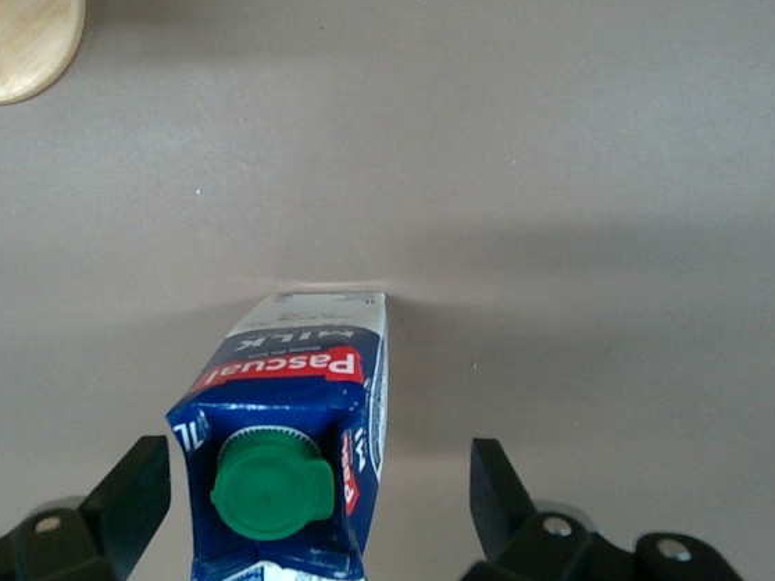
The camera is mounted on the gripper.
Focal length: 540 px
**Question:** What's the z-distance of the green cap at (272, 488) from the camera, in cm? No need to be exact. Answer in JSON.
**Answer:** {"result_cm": 15}

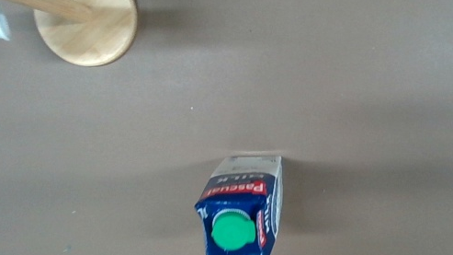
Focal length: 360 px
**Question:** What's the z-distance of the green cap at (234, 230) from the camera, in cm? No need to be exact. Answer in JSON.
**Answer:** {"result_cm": 29}

